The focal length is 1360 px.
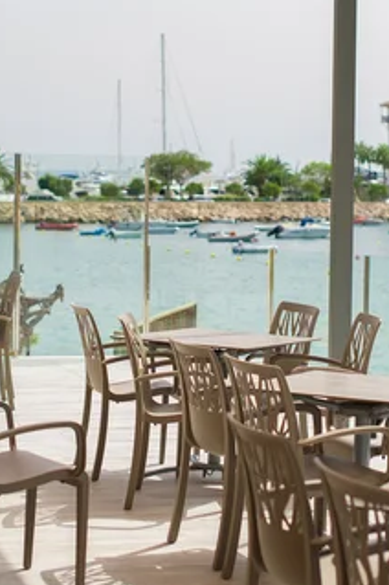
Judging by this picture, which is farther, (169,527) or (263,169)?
(263,169)

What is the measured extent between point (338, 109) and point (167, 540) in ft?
13.4

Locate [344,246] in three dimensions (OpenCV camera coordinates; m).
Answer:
(1.05, -0.32, 9.57)

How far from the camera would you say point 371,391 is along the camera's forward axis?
19.4 ft

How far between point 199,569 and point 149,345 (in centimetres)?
193

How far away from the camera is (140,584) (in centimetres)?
586

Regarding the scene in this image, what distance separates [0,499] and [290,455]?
3.68 metres

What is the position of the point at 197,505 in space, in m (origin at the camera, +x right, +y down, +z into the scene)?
(0.01, 1.12, 7.28)

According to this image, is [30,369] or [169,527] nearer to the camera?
[169,527]

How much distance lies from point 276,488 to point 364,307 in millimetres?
7048

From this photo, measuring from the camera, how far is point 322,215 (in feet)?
115

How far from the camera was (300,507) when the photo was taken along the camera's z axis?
159 inches

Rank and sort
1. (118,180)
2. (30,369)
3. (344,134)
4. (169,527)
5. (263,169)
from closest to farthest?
1. (169,527)
2. (344,134)
3. (30,369)
4. (118,180)
5. (263,169)

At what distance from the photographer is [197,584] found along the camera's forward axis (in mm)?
5875

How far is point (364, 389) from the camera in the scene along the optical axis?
5962 mm

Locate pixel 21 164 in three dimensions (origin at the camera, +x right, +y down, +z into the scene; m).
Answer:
(-1.60, -1.19, 12.58)

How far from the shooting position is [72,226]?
76.7 feet

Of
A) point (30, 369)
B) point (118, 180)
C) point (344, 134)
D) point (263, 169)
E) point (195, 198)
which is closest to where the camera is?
point (344, 134)

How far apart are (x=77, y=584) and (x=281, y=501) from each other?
1.85 metres

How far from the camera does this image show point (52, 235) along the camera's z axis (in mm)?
24200

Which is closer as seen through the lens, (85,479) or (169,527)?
(85,479)

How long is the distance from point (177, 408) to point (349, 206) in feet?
9.41

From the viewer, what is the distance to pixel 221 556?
605 cm
